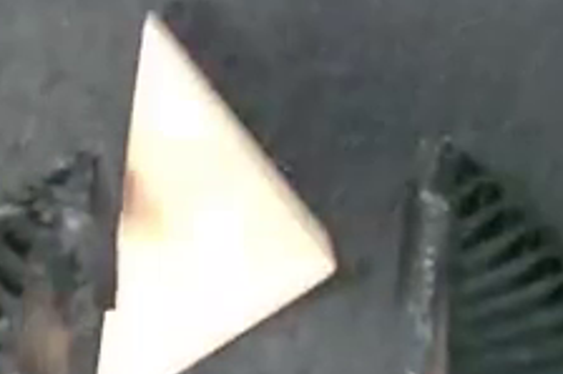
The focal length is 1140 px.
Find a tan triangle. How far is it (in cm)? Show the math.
Location: (222, 244)
Endpoints: (122, 220), (331, 248)
Size in the image = sqrt((331 - 122)**2 + (248 - 220)**2) = 211 px
Real size ~ 2.3 cm
Depth = focal length * real size / size in the image = 1140 * 2.3 / 211 = 12.4 cm
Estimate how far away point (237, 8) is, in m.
0.125
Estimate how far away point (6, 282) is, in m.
0.104
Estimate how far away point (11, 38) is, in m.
0.126
